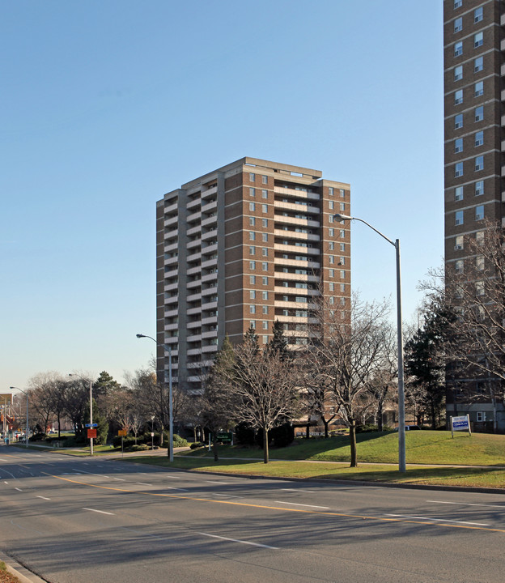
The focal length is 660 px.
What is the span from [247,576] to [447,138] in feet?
239

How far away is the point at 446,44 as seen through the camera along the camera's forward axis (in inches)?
3049

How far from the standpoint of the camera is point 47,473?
45938 millimetres

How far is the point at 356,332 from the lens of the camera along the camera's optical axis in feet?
119

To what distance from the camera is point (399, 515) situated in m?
16.2

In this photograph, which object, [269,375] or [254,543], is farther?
[269,375]

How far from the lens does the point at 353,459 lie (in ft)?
113

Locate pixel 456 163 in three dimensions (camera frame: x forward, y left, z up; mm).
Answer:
(74438, -22841, 14304)

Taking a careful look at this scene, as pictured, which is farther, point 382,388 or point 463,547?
point 382,388

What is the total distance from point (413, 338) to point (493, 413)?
35.7 ft

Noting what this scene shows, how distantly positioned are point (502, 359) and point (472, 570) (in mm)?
26394

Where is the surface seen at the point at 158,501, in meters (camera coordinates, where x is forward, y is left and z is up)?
(23.22, 3.30, -7.35)

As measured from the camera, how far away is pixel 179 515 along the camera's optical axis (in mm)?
18703

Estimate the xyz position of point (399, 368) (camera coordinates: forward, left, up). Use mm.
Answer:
(27641, -6121, -3187)

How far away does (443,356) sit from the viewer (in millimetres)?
32219

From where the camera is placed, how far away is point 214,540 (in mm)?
13820

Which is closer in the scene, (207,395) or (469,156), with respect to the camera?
(207,395)

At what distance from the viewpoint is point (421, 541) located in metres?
12.4

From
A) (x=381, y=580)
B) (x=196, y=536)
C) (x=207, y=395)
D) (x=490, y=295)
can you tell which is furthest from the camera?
(x=207, y=395)

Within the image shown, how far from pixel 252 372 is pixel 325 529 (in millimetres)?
31652

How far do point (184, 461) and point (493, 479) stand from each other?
32956 mm

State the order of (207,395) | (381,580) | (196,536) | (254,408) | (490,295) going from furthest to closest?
1. (207,395)
2. (254,408)
3. (490,295)
4. (196,536)
5. (381,580)

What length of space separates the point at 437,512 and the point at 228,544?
5958 mm
